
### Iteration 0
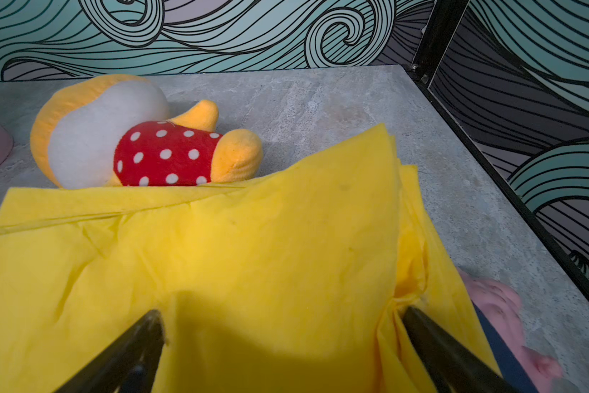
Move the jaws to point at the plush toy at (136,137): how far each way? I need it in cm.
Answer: Left by 10.8 cm, then up by 3.5 cm
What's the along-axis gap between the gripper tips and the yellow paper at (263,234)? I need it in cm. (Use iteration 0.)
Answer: 2.7 cm

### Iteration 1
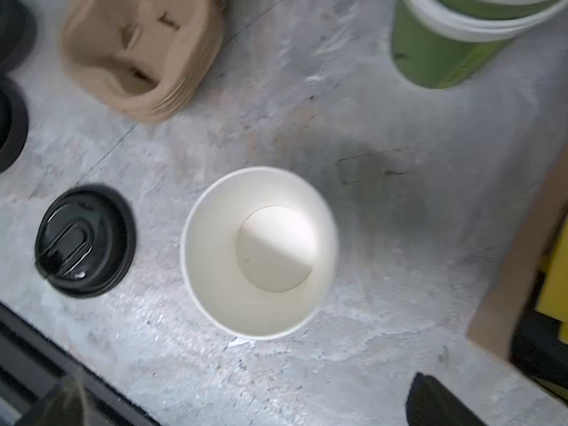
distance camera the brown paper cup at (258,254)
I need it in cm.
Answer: 29.1 cm

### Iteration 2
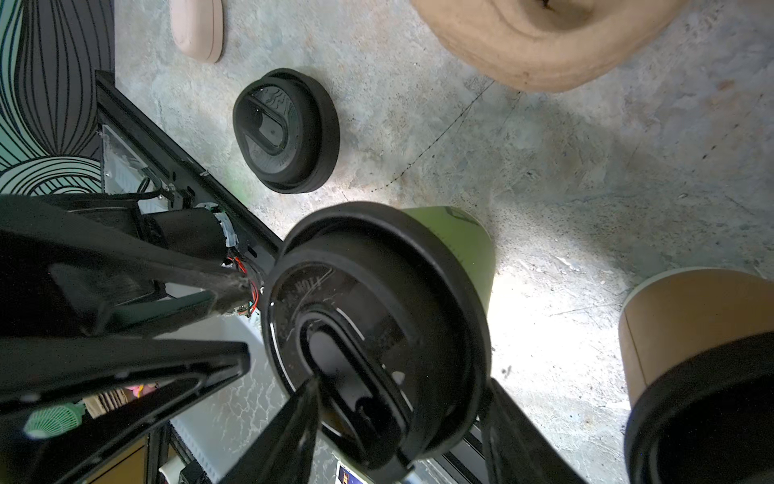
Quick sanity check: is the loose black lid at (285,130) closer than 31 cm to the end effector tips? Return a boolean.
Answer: True

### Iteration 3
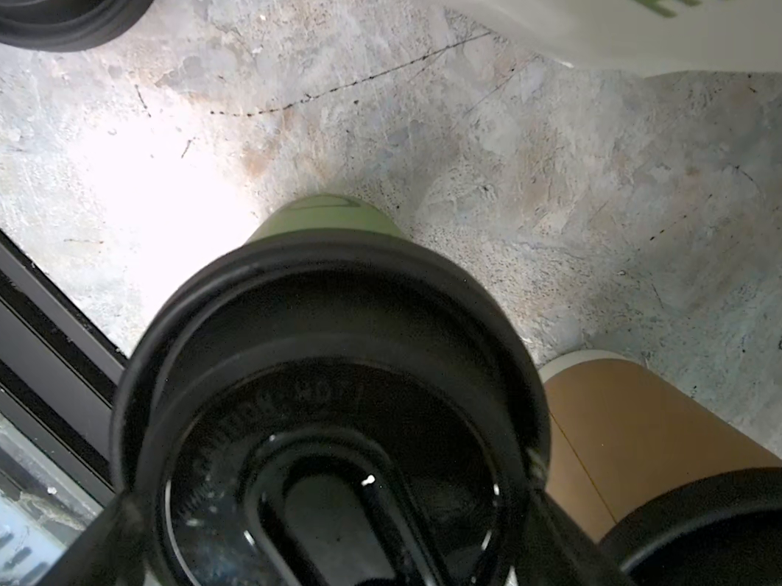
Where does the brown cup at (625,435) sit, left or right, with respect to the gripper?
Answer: Right
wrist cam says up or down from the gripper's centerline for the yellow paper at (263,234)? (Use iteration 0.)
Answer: Up
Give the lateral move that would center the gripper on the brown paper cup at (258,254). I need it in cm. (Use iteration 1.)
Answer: Right by 1.4 cm
